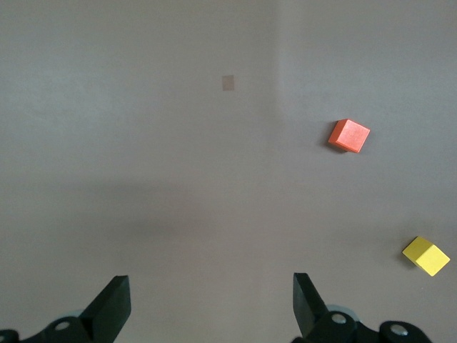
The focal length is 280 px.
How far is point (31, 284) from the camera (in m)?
0.613
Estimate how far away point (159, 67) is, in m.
0.551
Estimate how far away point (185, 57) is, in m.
0.548
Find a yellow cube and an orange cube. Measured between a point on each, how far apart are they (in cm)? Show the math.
Yellow cube: at (426, 256), depth ≈ 54.6 cm
Orange cube: at (349, 135), depth ≈ 51.8 cm
Offset in the image plane ≈ 28.9 cm
Depth offset = 54.6 − 51.8 = 2.8 cm
Total distance = √(offset in the image plane² + depth offset²) = √(28.9² + 2.8²) = 29.0 cm
